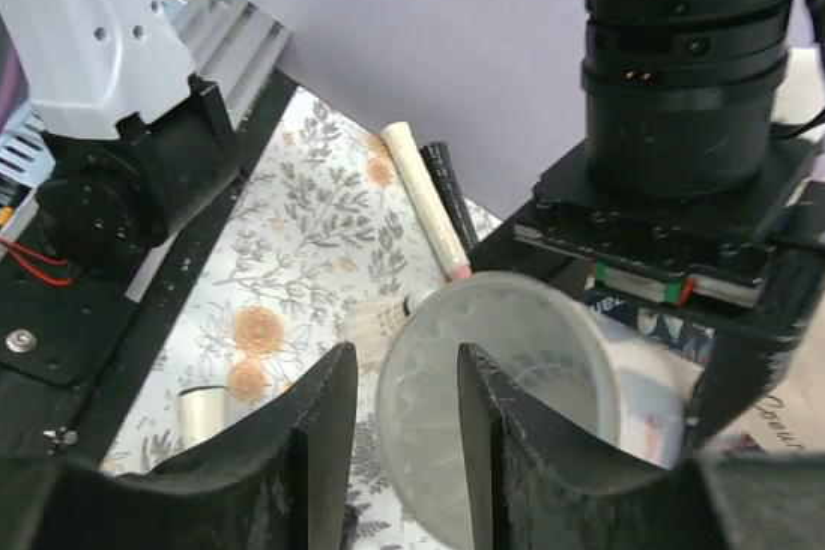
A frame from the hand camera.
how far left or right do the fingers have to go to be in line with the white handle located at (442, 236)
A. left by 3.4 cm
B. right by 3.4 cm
B.
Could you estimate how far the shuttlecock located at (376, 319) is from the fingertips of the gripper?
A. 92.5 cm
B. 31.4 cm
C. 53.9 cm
B.
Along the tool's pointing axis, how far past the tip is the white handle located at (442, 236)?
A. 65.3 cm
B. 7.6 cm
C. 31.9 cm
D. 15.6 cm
C.
